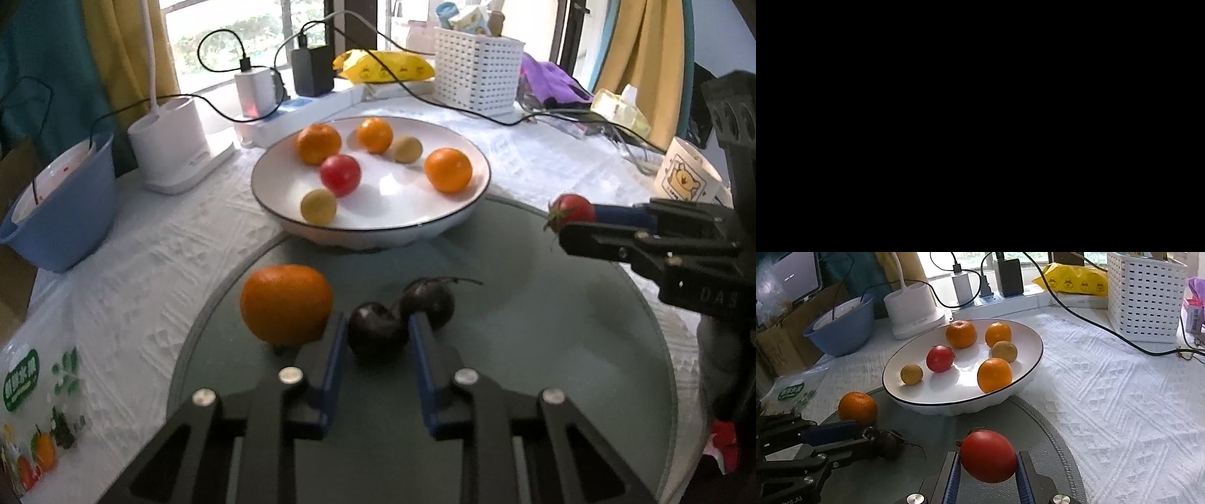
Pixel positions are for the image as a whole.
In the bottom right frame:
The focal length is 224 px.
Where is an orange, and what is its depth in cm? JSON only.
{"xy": [858, 408], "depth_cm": 19.7}
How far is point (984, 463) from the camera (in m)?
0.106
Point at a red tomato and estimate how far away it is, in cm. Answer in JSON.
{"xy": [988, 455], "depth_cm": 10.7}
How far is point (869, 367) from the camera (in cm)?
31.7
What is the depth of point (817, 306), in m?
0.366
